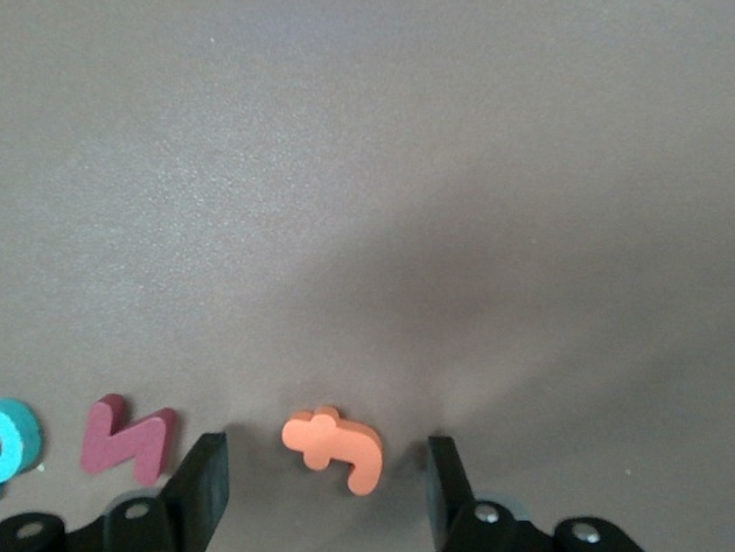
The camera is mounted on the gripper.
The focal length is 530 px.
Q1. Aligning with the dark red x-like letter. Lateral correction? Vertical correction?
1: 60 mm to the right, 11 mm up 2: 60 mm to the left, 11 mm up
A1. 2

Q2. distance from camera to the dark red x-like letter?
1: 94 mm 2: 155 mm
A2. 2

